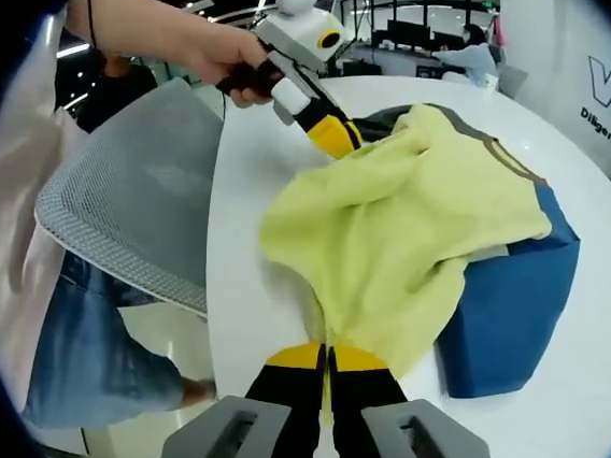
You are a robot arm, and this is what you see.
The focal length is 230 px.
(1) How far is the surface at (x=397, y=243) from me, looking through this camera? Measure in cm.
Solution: 15.3 cm
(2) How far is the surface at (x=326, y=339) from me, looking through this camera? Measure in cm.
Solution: 12.6 cm
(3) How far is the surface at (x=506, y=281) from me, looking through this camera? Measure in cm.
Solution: 11.6 cm
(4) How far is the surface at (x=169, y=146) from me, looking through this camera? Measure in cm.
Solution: 25.0 cm
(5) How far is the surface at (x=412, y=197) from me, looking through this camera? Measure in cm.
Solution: 17.5 cm
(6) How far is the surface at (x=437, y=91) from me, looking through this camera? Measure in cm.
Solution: 49.4 cm
